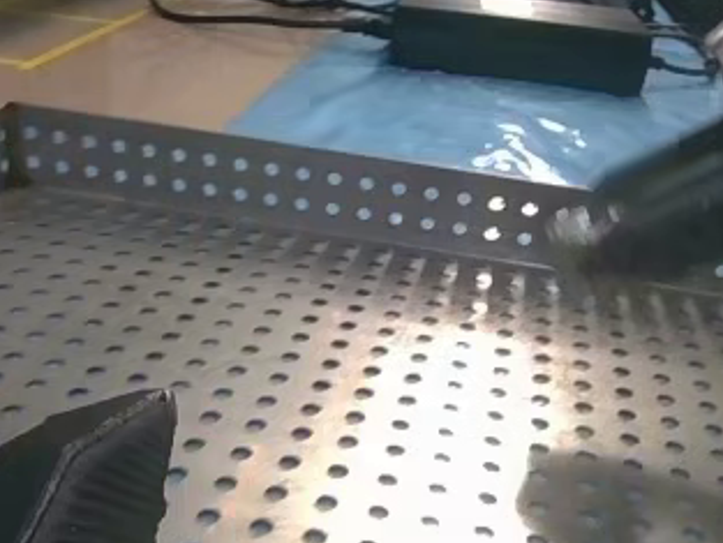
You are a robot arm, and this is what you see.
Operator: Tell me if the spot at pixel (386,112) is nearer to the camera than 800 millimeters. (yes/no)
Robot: Yes
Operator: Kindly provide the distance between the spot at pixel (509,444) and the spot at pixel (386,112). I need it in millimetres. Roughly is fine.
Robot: 349 millimeters
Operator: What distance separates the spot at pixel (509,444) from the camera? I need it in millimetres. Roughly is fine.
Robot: 278 millimeters
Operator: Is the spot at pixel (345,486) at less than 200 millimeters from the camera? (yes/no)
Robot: No
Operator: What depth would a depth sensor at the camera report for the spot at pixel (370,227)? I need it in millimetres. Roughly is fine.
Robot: 412 millimeters
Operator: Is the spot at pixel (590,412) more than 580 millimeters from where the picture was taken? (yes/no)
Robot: No
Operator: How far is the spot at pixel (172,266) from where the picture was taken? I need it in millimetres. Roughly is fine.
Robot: 375 millimeters
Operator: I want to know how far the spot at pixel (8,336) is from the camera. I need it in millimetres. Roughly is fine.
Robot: 315 millimeters
